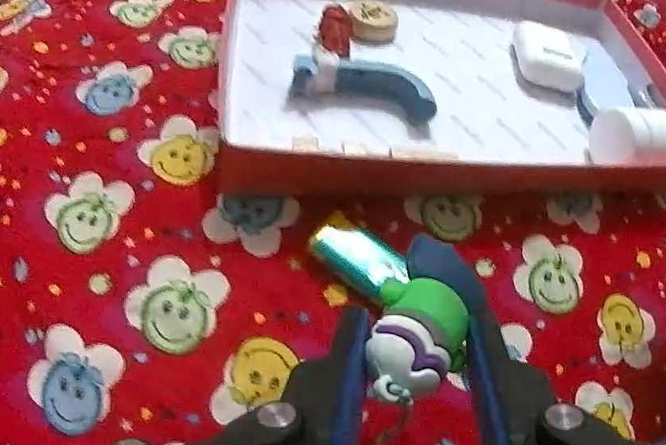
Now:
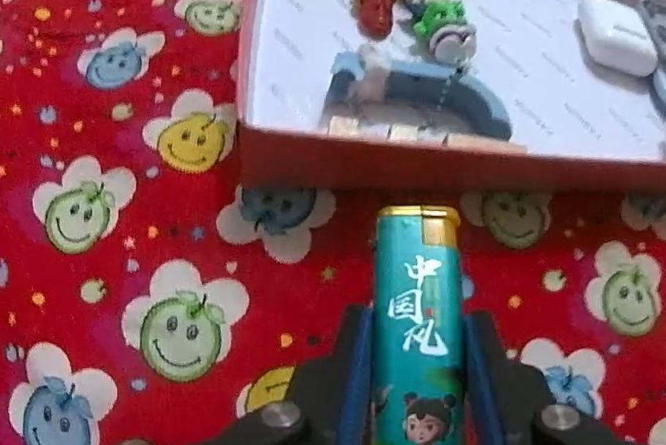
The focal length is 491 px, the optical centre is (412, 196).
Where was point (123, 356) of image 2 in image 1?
[127, 335]
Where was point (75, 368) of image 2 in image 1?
[88, 345]
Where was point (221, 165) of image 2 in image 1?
[204, 178]
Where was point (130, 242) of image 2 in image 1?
[130, 242]
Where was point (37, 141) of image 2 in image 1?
[45, 159]
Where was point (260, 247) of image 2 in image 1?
[239, 244]
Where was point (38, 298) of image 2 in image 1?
[54, 289]
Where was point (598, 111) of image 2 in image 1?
[527, 124]
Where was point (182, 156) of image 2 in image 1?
[171, 171]
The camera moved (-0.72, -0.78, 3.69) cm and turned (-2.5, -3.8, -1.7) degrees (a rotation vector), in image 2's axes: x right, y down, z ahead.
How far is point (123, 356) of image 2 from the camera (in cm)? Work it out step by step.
Same point in image 1: (127, 335)
Lens distortion: too large to triangulate
Depth by eye ~ 12.5 cm
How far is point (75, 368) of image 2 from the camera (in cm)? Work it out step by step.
Same point in image 1: (88, 345)
Lens distortion: too large to triangulate
Depth by eye ~ 11.6 cm
